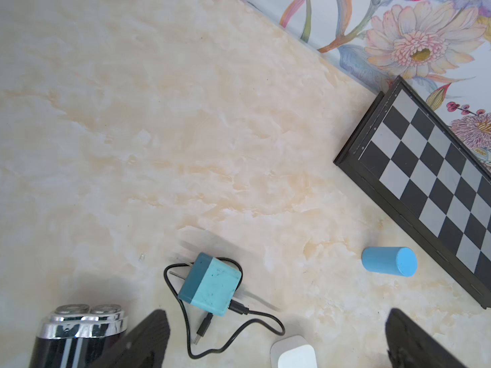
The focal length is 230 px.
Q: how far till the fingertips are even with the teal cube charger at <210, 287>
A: 8.4 centimetres
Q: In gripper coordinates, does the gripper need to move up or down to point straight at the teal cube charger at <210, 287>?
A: Down
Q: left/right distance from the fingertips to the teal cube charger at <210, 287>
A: Left: 6.1 centimetres
